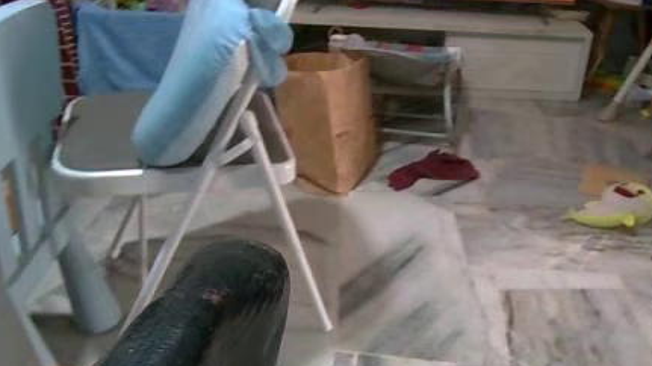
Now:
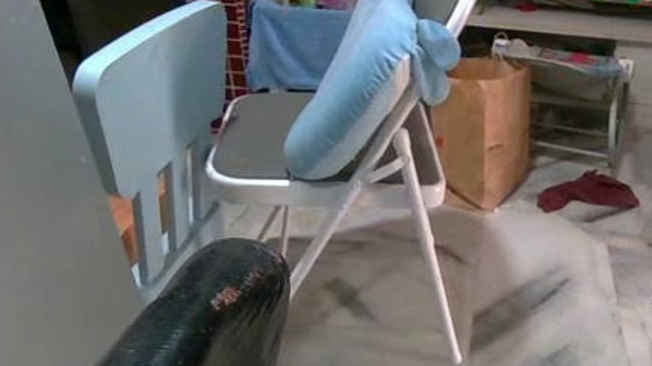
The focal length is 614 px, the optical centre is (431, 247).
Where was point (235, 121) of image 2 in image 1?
[76, 120]
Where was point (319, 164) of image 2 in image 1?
[171, 149]
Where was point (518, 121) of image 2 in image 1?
[361, 108]
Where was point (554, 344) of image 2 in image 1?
[415, 302]
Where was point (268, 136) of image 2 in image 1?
[114, 132]
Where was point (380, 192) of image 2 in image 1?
[233, 174]
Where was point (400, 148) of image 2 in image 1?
[247, 129]
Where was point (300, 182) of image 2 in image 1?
[153, 169]
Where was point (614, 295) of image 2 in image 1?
[465, 255]
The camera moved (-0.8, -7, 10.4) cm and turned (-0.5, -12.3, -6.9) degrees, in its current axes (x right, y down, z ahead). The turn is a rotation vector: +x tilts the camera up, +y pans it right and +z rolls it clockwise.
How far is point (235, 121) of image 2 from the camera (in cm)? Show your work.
Match in image 1: (76, 120)
Lens distortion: small
With the camera's turn undone = (76, 120) rotated by (0.5, 12.3, 6.9) degrees = (250, 95)
Shift in y = 95 − 121 = -26 px
Pixels from centre = 95 − 247 = -152 px
Depth = (focal length × move down − pixels from centre × move ahead) / shift = (614 × (-7) − (-152) × 10.4) / (-26) = (-4298 − (-1580.8)) / (-26) = -2717.2 / (-26) = 104.5 cm
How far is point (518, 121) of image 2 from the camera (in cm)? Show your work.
Match in image 1: (361, 108)
Lens distortion: small
With the camera's turn undone = (361, 108) rotated by (0.5, 12.3, 6.9) degrees = (511, 103)
Shift in y = 103 − 121 = -18 px
Pixels from centre = 103 − 247 = -144 px
Depth = (focal length × move down − pixels from centre × move ahead) / shift = (614 × (-7) − (-144) × 10.4) / (-18) = (-4298 − (-1497.6)) / (-18) = -2800.4 / (-18) = 155.6 cm
